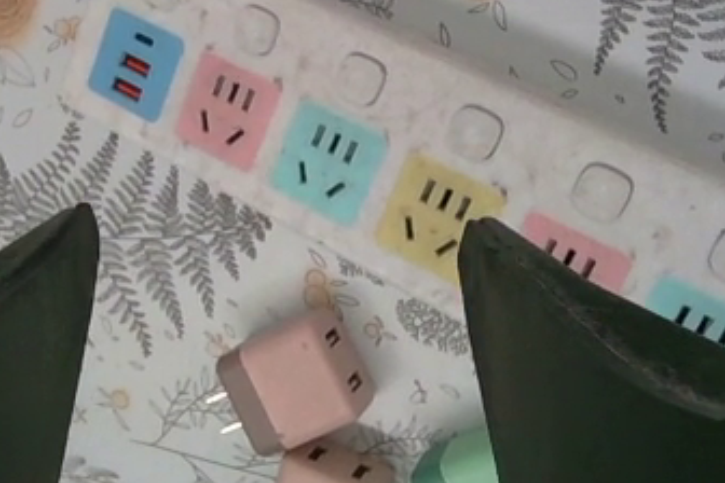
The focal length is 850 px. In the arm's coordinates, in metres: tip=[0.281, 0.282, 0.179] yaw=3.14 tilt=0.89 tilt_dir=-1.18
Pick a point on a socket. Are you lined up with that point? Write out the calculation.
Socket: at (456, 175)
Spot straight below the gripper: (466, 159)
Offset right in the picture ≈ -0.003 m
Offset up in the picture ≈ -0.005 m
Picture right, in the arm's axes = (cos(yaw), sin(yaw)) = (cos(3.14), sin(3.14)) = (-1.000, 0.002)
Picture up, in the arm's axes = (-sin(yaw), cos(yaw)) = (-0.002, -1.000)
Move = offset right × picture right + offset up × picture up = -0.003 × (-1.000, 0.002) + (-0.005) × (-0.002, -1.000) = (0.003, 0.005) m
Goal = tip + move = (0.281, 0.282) + (0.003, 0.005) = (0.284, 0.287) m
Distance to move = √(0.003² + 0.005²) = 0.006 m
Lined up (within 0.02 m)? 0.006 < 0.02, so yes
